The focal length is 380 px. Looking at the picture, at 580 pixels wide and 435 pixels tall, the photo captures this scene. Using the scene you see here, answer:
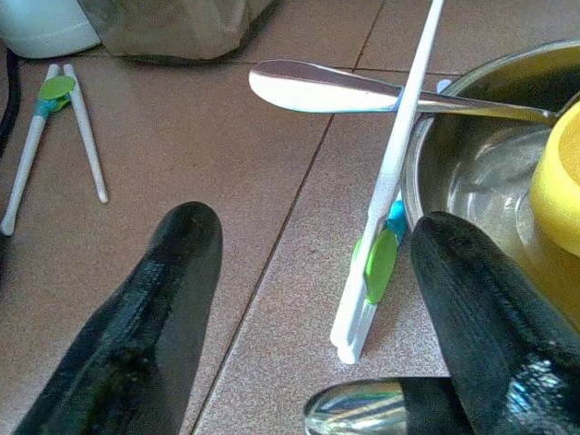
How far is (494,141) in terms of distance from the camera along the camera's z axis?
0.160 metres

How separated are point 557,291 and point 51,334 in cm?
20.2

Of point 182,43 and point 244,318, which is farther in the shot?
point 182,43

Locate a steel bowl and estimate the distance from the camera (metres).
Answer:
(475, 170), 0.160 metres

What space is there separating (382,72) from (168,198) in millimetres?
144

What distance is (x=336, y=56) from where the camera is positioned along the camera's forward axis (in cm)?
23.8

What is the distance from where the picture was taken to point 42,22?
0.904 feet

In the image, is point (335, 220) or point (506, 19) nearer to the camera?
point (335, 220)

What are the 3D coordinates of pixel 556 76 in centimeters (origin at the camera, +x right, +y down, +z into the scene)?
(10.9, -5.8, 15.0)

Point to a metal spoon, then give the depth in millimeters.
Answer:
[328,89], 143 millimeters

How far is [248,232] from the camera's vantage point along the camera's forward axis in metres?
0.173

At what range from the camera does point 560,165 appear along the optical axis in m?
0.101

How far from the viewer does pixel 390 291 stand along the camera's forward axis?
143 millimetres

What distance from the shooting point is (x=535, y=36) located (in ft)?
0.700

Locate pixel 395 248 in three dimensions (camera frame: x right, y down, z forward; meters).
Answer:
(0.039, 0.012, 0.138)

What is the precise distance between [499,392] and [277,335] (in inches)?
3.67

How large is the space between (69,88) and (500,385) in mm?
304

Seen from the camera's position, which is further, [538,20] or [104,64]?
[104,64]

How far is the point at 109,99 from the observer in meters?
0.258
